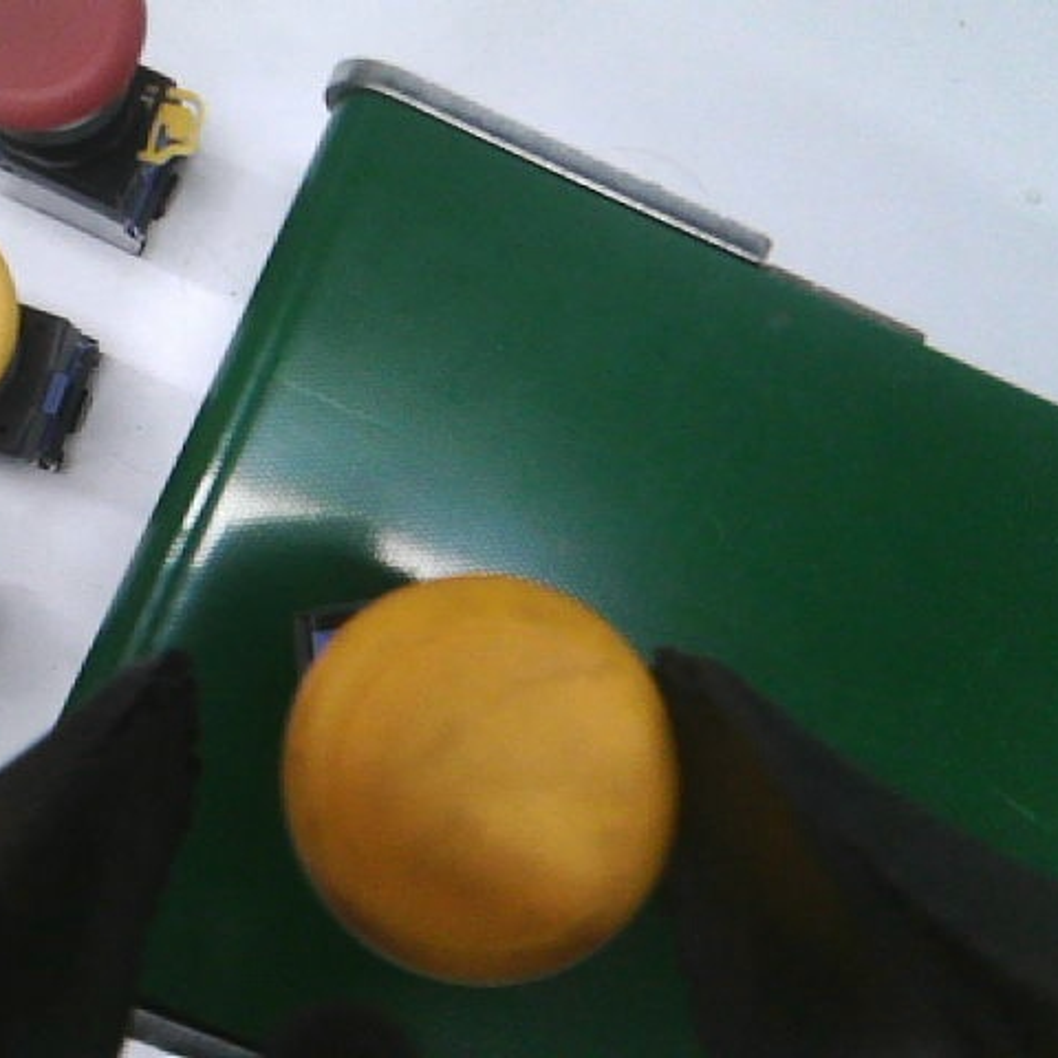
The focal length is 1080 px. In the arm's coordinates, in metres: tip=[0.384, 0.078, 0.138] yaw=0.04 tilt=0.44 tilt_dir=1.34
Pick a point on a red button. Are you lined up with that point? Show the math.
Red button: at (23, 65)
Going straight down, the gripper lands at: (414, 793)
Offset right in the image ≈ -0.057 m
Offset up in the image ≈ 0.101 m
Image right, in the arm's axes = (cos(yaw), sin(yaw)) = (cos(0.04), sin(0.04)) = (0.999, 0.040)
Image up, in the arm's axes = (-sin(yaw), cos(yaw)) = (-0.040, 0.999)
Move = offset right * image right + offset up * image up = -0.057 * (0.999, 0.040) + 0.101 * (-0.040, 0.999) = (-0.061, 0.099) m
Goal = tip + move = (0.384, 0.078) + (-0.061, 0.099) = (0.323, 0.177) m
Distance to move = sqrt((-0.061)^2 + 0.099^2) = 0.116 m
Lined up (within 0.02 m)? 0.116 >= 0.02, so no
